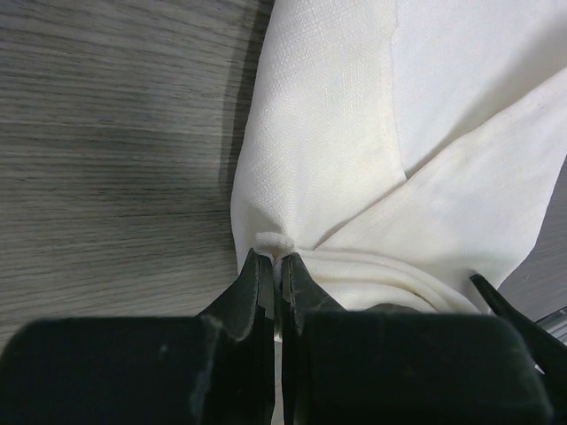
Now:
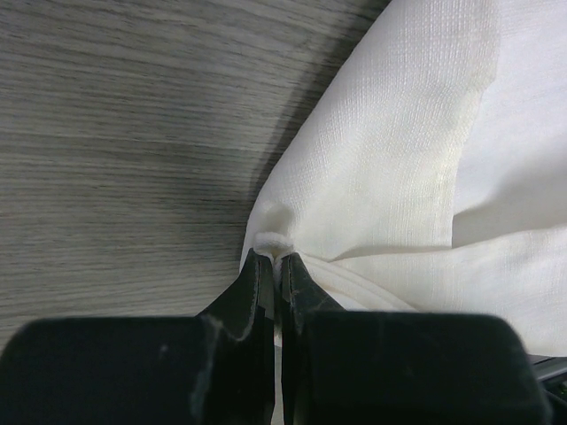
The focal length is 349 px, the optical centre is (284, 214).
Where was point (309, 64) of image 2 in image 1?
[246, 42]
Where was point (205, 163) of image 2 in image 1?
[146, 149]
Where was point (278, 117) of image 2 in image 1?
[220, 98]
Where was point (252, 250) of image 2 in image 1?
on the gripper
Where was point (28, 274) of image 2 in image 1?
out of view
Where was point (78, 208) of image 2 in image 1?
[3, 204]
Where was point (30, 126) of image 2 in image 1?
out of view
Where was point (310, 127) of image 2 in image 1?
[253, 107]
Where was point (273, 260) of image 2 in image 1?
on the gripper
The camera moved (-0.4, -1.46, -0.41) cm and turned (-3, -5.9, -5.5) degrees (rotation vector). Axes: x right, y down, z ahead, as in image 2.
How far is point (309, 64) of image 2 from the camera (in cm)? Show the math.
In image 1: (246, 42)
Lens distortion: small
Without the rotation = (246, 42) rotated by (3, 5.9, 5.5) degrees = (299, 18)
Parallax in y = 18 − 64 = -46 px
Pixels from centre = 18 − 214 = -196 px
Depth = (focal length × move down − pixels from centre × move ahead) ÷ parallax = (349 × (-1.46) − (-196) × (-0.41)) ÷ (-46) = (-509.54 − 80.36) ÷ (-46) = -589.9 ÷ (-46) = 12.8 cm
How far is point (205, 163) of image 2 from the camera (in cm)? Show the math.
In image 1: (146, 149)
Lens distortion: small
Without the rotation = (146, 149) rotated by (3, 5.9, 5.5) degrees = (192, 121)
Parallax in y = 121 − 163 = -42 px
Pixels from centre = 121 − 214 = -93 px
Depth = (focal length × move down − pixels from centre × move ahead) ÷ parallax = (349 × (-1.46) − (-93) × (-0.41)) ÷ (-42) = (-509.54 − 38.13) ÷ (-42) = -547.67 ÷ (-42) = 13.0 cm
